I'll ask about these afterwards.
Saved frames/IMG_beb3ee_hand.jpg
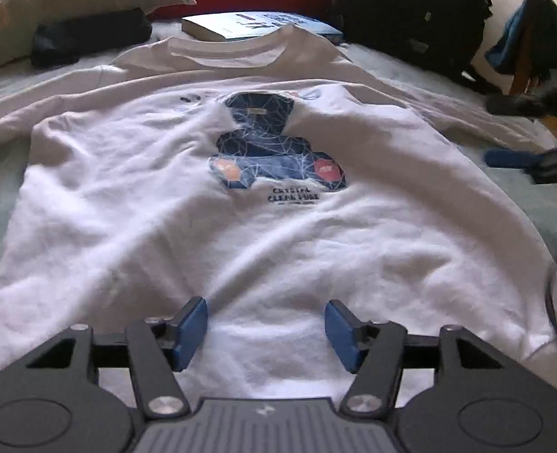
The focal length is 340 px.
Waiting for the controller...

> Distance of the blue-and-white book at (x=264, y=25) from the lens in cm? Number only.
53.1
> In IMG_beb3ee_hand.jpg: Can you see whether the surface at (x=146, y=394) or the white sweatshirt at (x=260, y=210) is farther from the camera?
white sweatshirt at (x=260, y=210)
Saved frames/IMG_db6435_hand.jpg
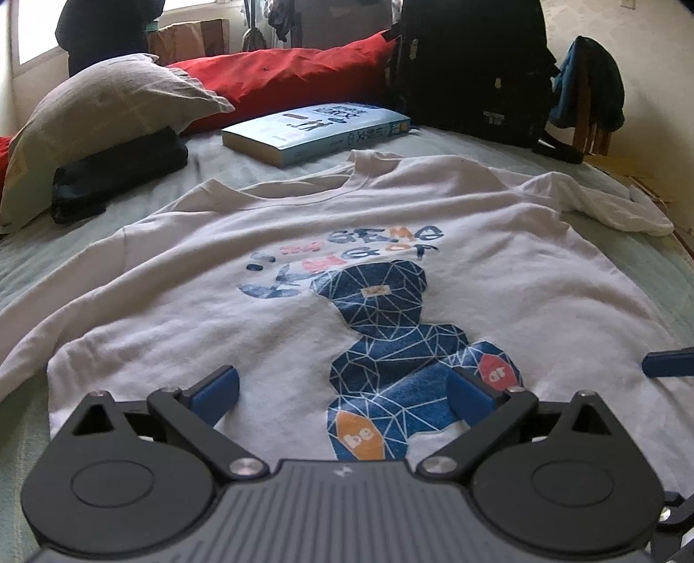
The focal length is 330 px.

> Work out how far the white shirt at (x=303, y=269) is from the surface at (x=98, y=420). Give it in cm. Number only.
15.6
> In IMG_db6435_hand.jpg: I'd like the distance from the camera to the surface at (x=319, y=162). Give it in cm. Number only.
39.0
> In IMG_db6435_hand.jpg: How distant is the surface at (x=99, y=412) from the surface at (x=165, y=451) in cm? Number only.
3.8
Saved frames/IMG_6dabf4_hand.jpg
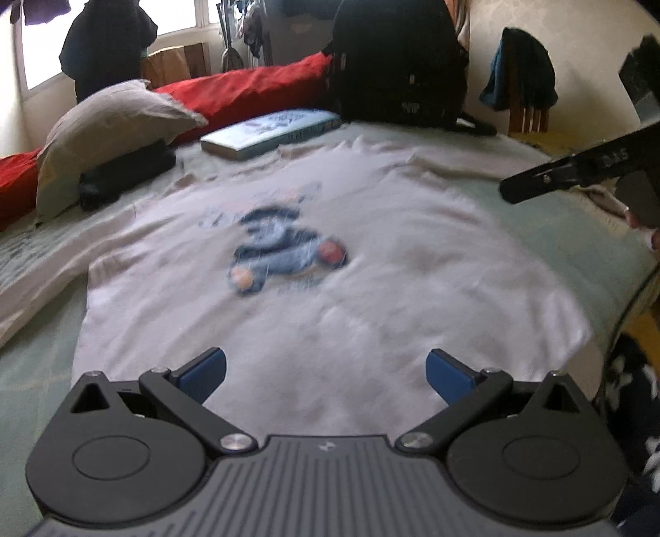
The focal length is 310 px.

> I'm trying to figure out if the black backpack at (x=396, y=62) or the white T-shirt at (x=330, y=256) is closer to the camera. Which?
white T-shirt
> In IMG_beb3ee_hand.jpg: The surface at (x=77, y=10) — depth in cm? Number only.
43.3
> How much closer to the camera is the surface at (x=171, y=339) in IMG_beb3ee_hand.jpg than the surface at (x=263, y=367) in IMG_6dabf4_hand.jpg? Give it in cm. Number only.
8.3
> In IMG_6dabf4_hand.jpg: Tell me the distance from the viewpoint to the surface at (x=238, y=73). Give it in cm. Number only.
82.9
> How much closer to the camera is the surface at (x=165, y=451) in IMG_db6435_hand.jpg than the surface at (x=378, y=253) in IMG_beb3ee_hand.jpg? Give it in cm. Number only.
13.5
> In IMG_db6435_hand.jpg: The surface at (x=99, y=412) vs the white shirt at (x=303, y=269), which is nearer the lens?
surface at (x=99, y=412)
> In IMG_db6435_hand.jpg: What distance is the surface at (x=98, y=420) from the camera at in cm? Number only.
7.1
